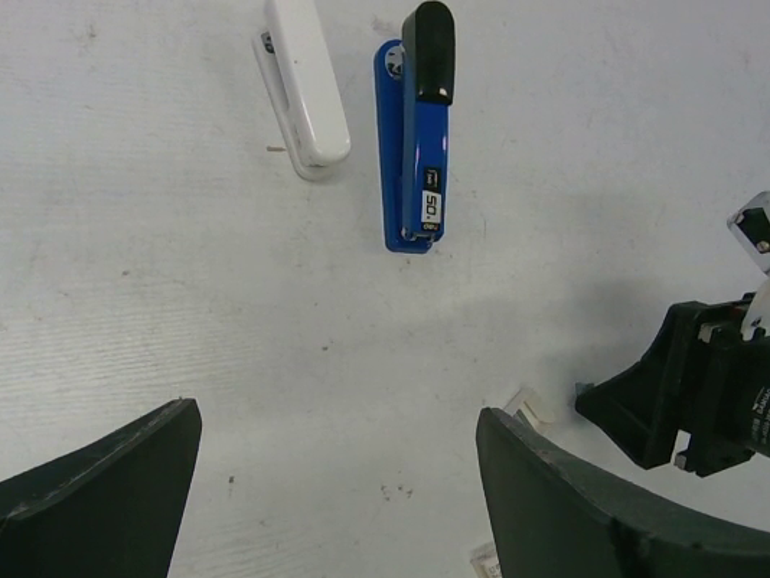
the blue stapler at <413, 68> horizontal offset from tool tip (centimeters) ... right by 3.6
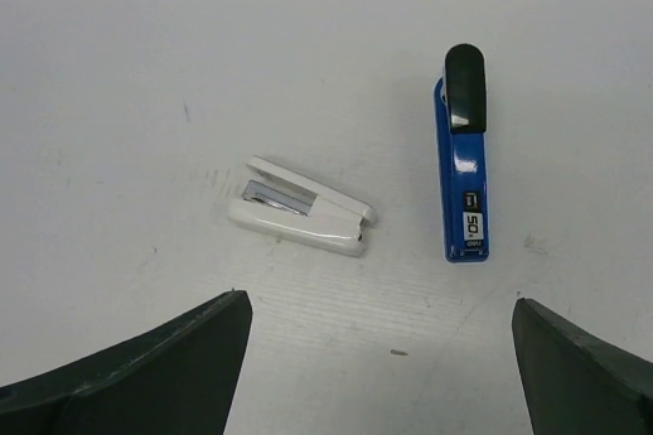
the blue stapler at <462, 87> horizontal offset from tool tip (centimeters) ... right by 4.7
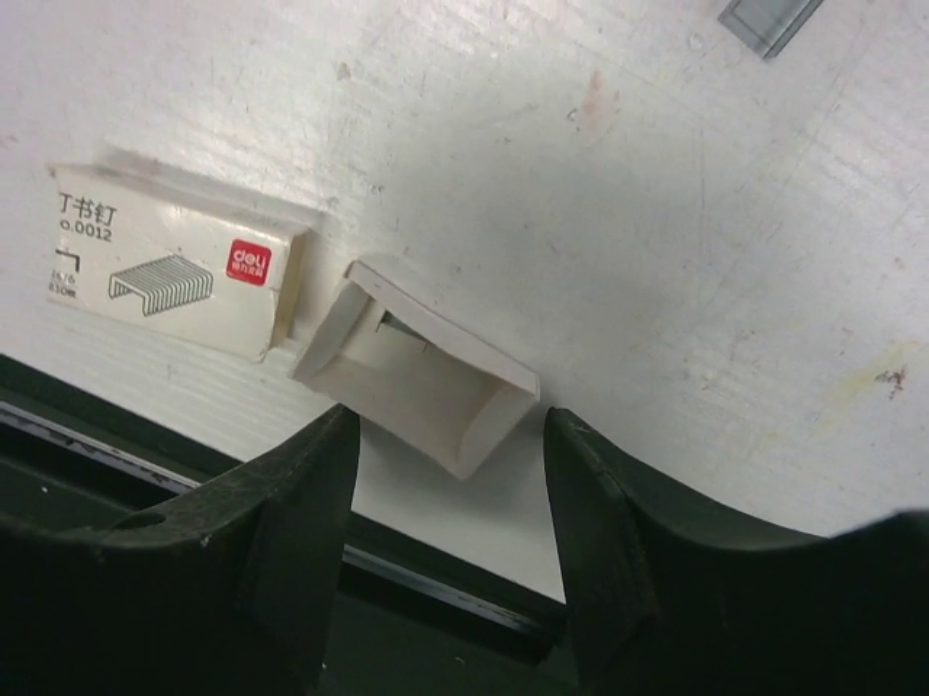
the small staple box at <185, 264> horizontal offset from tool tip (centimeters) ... left by 5.6
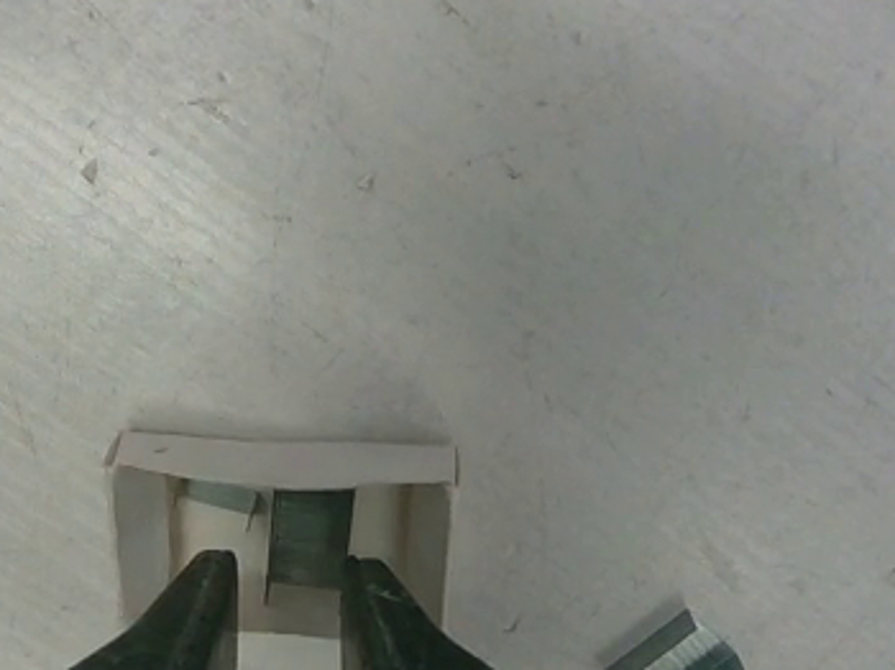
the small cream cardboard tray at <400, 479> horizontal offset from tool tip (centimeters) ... right by 1.7
